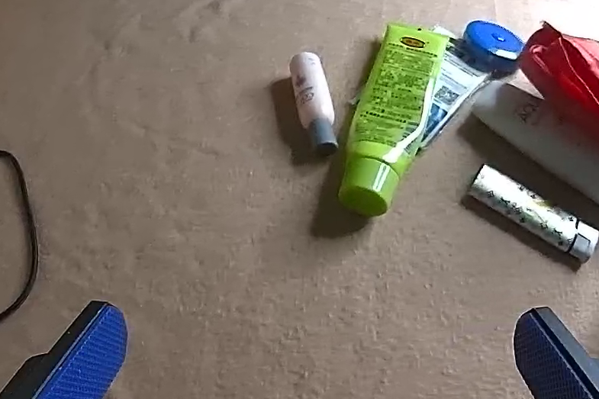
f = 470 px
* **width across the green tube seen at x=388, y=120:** 4.1 cm
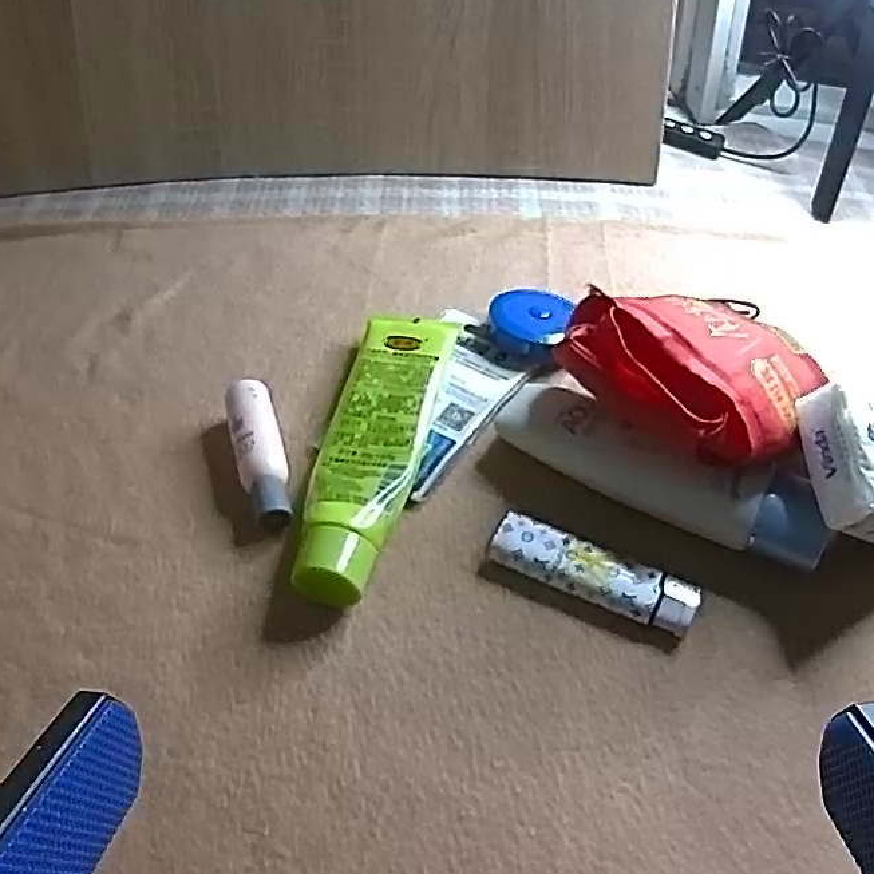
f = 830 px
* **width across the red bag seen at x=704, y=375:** 9.8 cm
